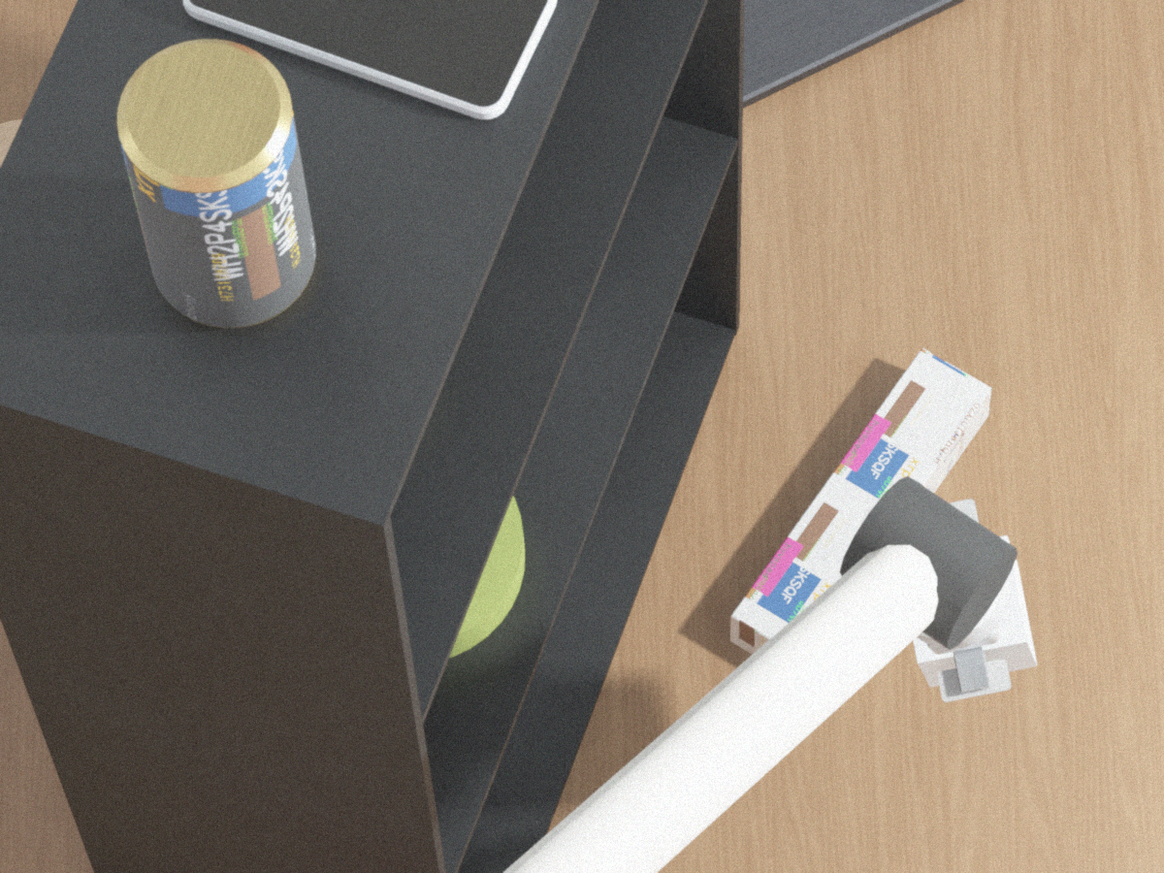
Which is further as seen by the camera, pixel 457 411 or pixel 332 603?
pixel 457 411

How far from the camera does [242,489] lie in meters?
1.758

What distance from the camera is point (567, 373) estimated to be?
7.421ft

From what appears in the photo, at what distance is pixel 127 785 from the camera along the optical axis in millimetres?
2151

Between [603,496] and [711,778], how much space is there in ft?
2.135

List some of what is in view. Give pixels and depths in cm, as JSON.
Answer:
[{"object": "can", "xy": [218, 181], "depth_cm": 167.1}]

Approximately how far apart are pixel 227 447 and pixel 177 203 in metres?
0.119

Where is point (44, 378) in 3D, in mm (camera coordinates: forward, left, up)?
(1772, 213, 23)

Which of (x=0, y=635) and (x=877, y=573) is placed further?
(x=0, y=635)

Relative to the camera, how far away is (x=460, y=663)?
7.206 ft

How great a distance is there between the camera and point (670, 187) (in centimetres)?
230.6

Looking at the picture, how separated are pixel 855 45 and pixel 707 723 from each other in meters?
0.821

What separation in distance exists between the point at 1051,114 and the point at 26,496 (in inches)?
35.83

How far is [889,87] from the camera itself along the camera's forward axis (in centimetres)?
258.9

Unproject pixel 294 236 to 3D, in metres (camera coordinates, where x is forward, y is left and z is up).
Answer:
(1.740, 0.112, 0.078)

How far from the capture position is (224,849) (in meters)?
2.189

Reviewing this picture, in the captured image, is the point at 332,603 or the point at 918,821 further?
the point at 918,821

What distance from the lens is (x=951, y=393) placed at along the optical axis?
2.465 metres
